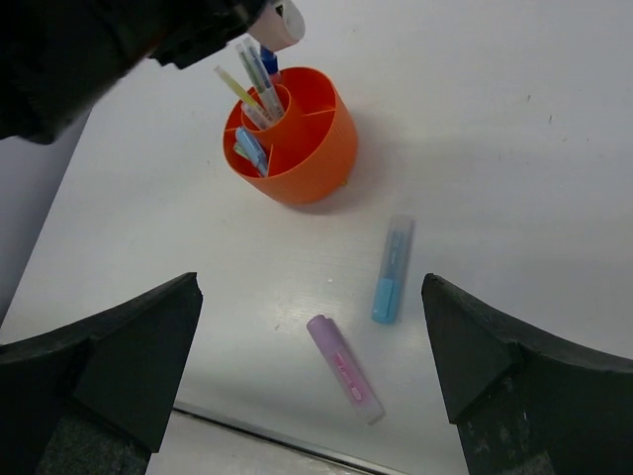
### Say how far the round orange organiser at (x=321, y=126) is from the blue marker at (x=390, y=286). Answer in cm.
roughly 18.8 cm

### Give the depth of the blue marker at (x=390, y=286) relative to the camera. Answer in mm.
401 mm or so.

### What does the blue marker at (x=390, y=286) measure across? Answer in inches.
Something like 1.0 in.

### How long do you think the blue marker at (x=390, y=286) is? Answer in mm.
Estimated 121 mm.

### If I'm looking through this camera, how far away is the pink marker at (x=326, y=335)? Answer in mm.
Around 417 mm.

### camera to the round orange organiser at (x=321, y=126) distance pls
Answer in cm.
It's about 42.7 cm away.

